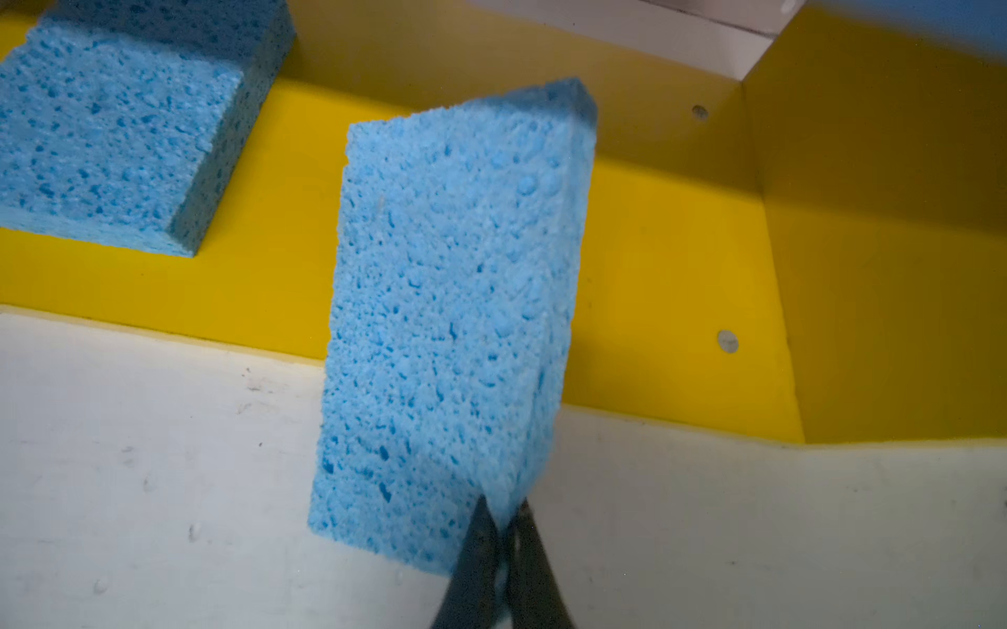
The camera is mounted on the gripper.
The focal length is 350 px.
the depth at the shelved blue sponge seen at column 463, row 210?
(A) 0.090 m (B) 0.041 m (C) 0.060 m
(A)
